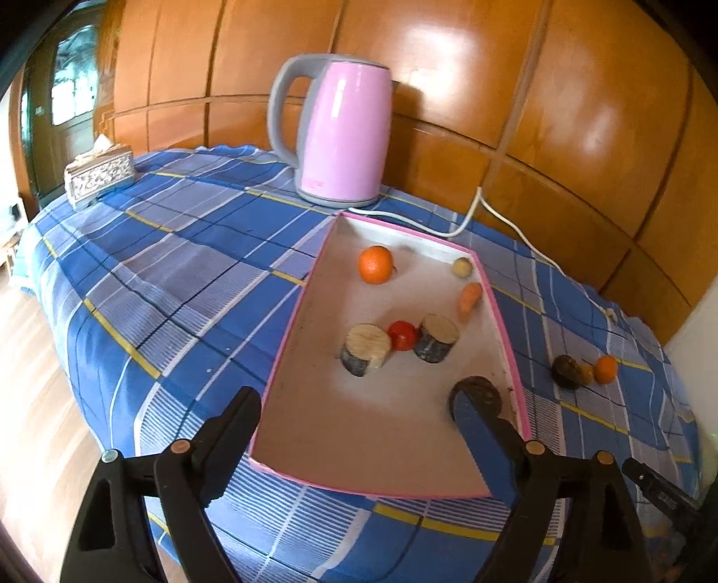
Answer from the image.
Between the point at <520, 402> and the point at <436, 250>, the more distant from the lens is the point at <436, 250>.
In the real scene, the point at <566, 166> and the point at <228, 164> are separated by 71.3 centimetres, point to point.
The distance between the lens and the point at <228, 164> is 50.9 centimetres.
Between the point at <456, 88> and the point at <297, 533>, the object deeper in the scene is the point at <456, 88>.
From the point at <297, 533> to the point at <456, 88> it is 64.3 centimetres.
A straight line from the point at <222, 186> to the point at <436, 250> would be 38.1 centimetres long.
From where the picture was taken, the point at <222, 186> is about 41.7 centimetres away.
